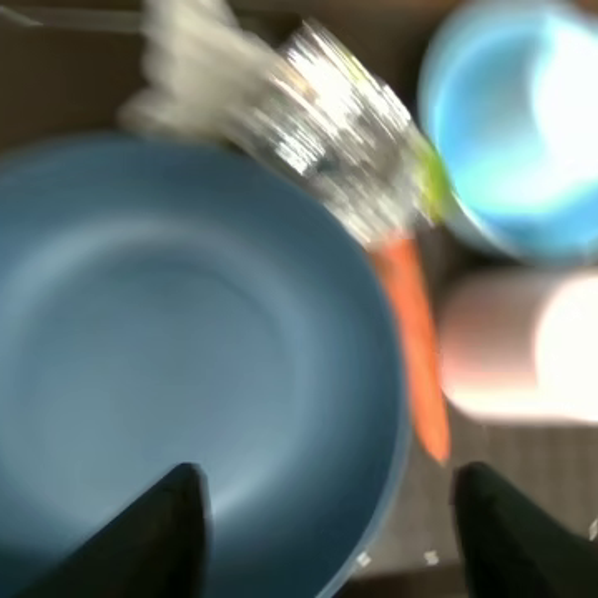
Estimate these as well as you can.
[INFO] the black tray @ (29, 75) side-to-side offset relative to the gripper (millimetres): 134 to the left
[INFO] side offset from the jaws to the wide blue bowl @ (117, 323) (millimetres): 93 to the left
[INFO] the black tray vertical offset from gripper line, gripper frame (millimetres): 57 up
